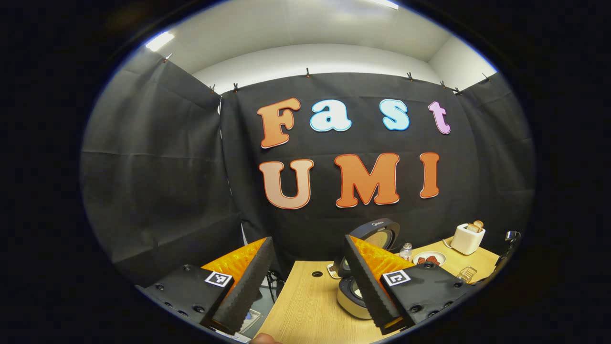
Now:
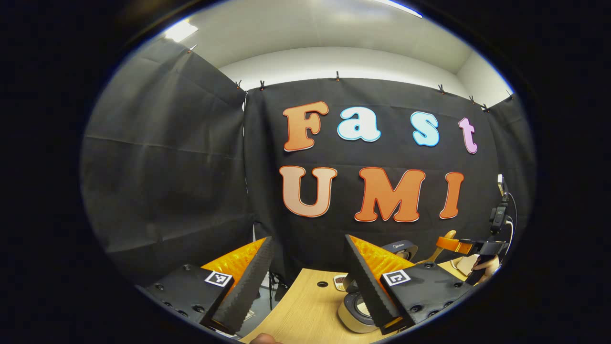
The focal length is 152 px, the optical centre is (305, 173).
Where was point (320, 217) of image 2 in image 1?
[303, 208]
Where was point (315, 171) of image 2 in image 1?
[292, 164]
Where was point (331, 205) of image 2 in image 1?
[312, 195]
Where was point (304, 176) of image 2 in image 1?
[283, 169]
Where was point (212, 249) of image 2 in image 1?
[205, 251]
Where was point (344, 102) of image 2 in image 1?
[315, 97]
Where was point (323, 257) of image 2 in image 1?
[314, 247]
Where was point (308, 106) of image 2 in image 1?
[280, 103]
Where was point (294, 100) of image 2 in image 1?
[267, 98]
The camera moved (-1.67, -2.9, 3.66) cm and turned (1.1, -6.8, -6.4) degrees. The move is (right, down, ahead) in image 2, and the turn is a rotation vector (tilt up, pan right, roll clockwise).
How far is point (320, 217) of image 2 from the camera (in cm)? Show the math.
In image 1: (303, 208)
Lens distortion: too large to triangulate
Depth ≈ 77.7 cm
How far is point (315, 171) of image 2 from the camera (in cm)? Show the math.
In image 1: (292, 164)
Lens distortion: small
Corrected for the turn = (292, 164) rotated by (-1.1, 6.8, 6.4) degrees = (311, 167)
Parallax in x = 311 − 315 = -4 px, too small to triangulate
Depth ≈ 77.4 cm
